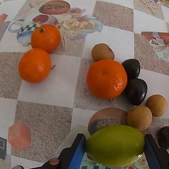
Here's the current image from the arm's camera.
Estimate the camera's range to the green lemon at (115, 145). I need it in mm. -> Around 94 mm.
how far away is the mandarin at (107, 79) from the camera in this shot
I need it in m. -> Roughly 0.118 m from the viewpoint.
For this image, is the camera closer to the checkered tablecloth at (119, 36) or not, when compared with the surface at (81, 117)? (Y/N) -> N
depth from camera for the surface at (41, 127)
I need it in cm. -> The surface at (41, 127) sits about 13.1 cm away.
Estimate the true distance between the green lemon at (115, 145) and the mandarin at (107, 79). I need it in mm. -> I get 58 mm.
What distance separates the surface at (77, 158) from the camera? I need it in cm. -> Depth: 8.9 cm.
